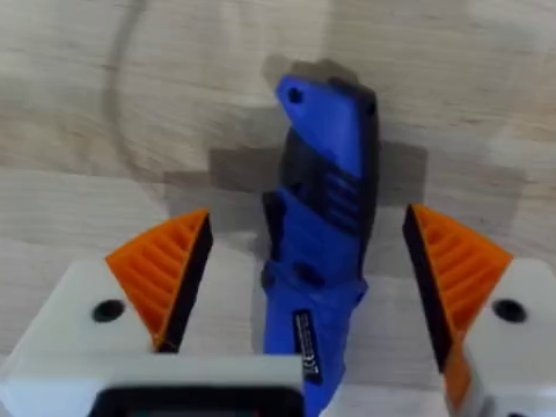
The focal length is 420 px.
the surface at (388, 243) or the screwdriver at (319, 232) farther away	the surface at (388, 243)
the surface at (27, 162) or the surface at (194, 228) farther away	the surface at (27, 162)
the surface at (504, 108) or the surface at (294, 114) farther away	the surface at (504, 108)
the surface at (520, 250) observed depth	24 centimetres
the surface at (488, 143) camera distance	21 centimetres
